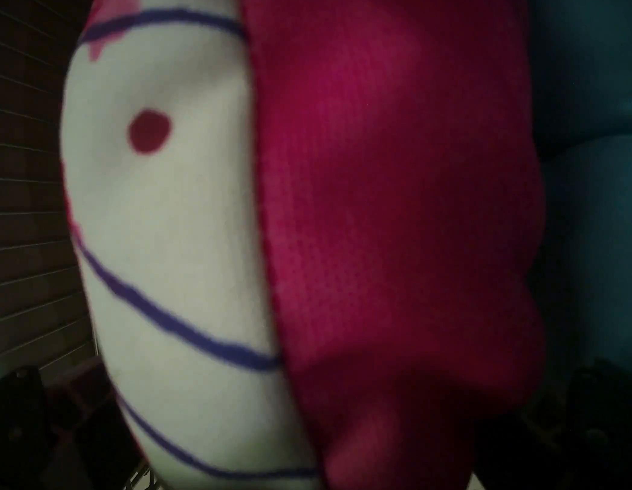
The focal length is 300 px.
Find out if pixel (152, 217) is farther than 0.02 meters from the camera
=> Yep
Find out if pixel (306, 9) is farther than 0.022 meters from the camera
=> Yep
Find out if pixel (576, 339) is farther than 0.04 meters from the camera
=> Yep
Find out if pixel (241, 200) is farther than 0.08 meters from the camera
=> Nope
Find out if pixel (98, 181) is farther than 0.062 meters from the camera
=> Nope
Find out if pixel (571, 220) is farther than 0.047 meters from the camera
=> Yep
